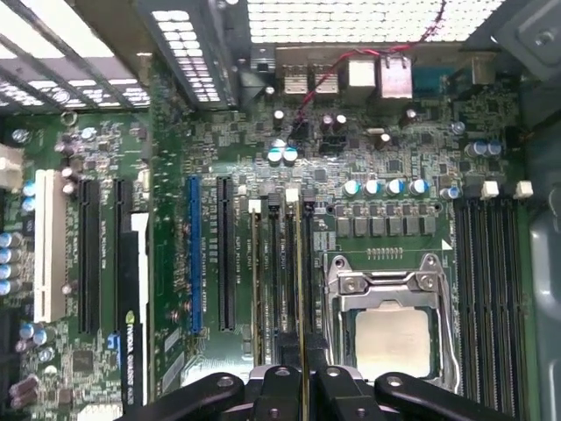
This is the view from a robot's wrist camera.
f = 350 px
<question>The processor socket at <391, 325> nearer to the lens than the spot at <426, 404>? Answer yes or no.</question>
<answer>No.</answer>
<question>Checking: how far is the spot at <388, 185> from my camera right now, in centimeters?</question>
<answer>Approx. 20.7 cm.</answer>
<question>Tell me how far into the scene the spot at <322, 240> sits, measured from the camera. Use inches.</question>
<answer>Approx. 8.3 in.</answer>
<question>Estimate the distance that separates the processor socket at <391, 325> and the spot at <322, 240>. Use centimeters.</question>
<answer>Approx. 6.4 cm.</answer>
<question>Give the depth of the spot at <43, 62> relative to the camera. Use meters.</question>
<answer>Approx. 0.155 m.</answer>
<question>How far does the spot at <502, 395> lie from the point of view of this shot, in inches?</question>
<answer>Approx. 8.1 in.</answer>
